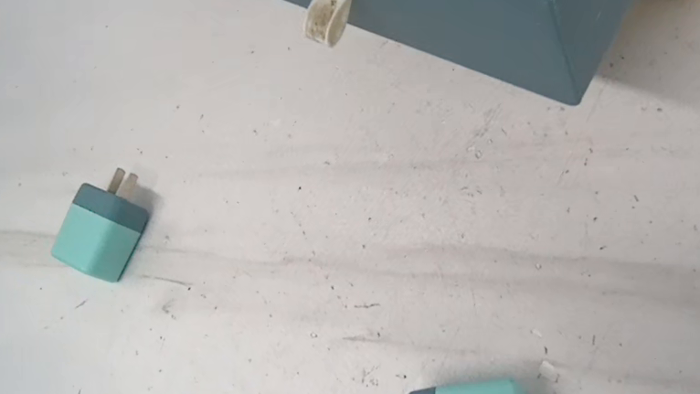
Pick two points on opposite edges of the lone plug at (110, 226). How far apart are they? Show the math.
Actual span ~ 4.6 cm
Edge pixels: (69, 206), (139, 240)
Apparent span = sqrt((139 - 69)**2 + (240 - 206)**2) = 78 px
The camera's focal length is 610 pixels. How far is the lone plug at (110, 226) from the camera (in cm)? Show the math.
Depth = focal length * actual span / apparent span = 610 * 4.6 / 78 = 36.0 cm
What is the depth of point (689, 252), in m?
0.25
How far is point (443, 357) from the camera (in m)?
0.28
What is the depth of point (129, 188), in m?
0.39
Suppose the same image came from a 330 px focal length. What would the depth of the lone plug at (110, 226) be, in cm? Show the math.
Depth = focal length * actual span / apparent span = 330 * 4.6 / 78 = 19.5 cm
